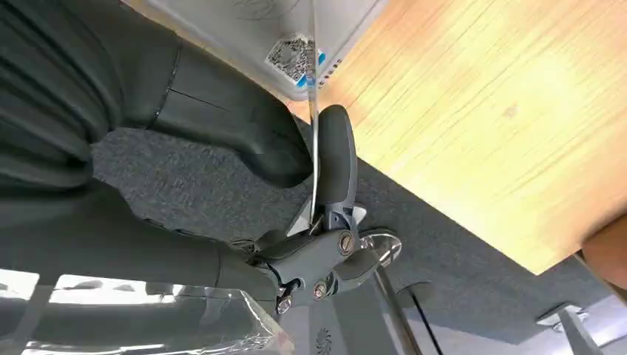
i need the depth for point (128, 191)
Approximately 112 cm.
